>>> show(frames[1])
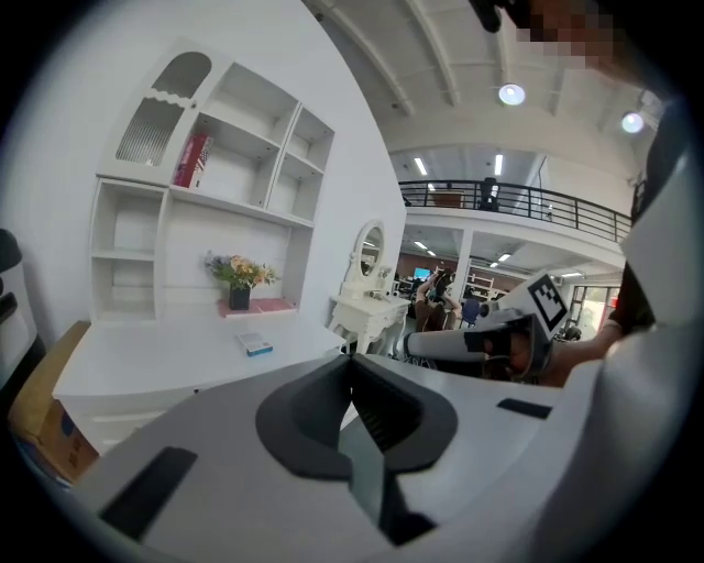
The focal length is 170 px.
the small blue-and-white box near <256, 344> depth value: 51.5 cm
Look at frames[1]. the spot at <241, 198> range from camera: 76.2 cm
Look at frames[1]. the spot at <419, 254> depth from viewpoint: 550.6 cm
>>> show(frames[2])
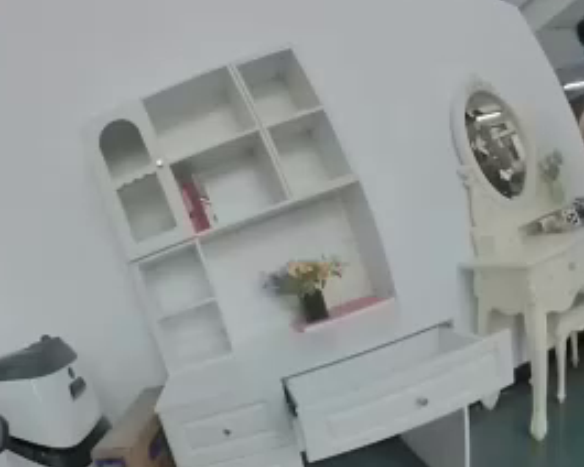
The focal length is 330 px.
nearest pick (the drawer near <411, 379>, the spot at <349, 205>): the drawer near <411, 379>
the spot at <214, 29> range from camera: 168.8 cm
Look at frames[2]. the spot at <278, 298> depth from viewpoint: 160.3 cm
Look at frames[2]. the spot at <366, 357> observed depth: 107.6 cm
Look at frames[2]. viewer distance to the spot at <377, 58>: 186.5 cm
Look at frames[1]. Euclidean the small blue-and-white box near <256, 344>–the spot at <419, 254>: 578.4 cm
